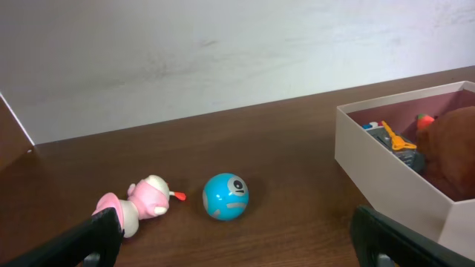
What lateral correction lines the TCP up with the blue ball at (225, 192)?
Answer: left by 15mm
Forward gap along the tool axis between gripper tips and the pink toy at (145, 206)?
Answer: about 174mm
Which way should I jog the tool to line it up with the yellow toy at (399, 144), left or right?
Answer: right
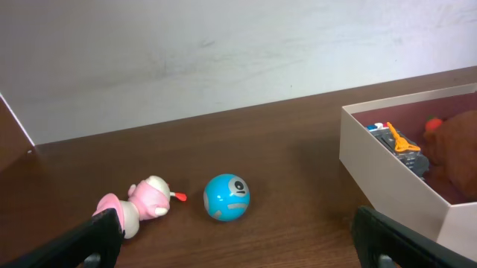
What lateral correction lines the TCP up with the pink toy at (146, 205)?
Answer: left by 123mm
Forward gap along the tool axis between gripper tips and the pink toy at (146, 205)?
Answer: about 175mm
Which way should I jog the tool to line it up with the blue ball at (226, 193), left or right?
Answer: left
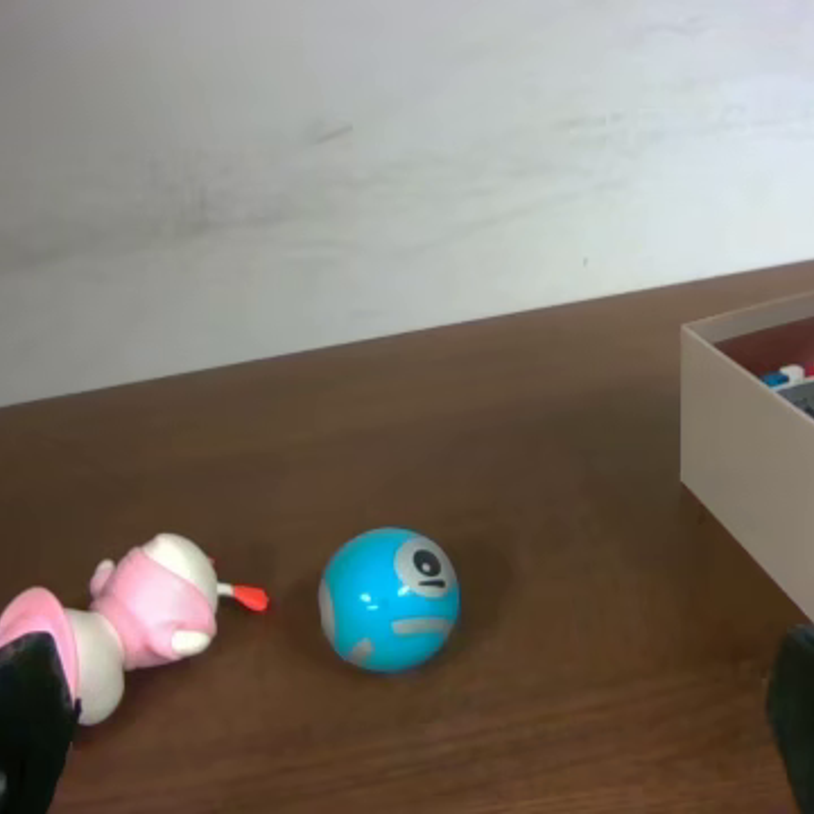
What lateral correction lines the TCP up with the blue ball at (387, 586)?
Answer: left by 15mm
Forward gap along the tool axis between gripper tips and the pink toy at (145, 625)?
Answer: about 175mm
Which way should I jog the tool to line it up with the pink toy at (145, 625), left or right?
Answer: left
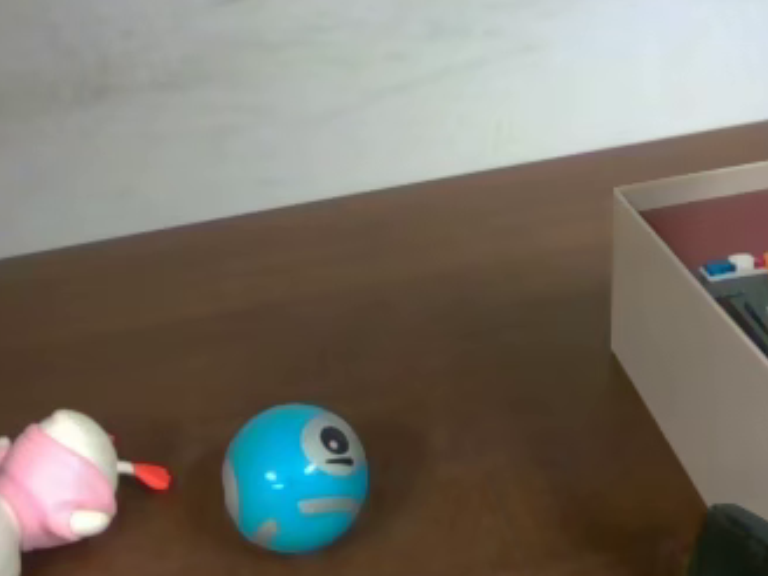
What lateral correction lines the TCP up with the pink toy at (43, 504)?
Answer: left by 123mm
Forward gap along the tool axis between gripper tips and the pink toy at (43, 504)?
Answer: about 175mm
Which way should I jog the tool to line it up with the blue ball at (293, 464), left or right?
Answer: left
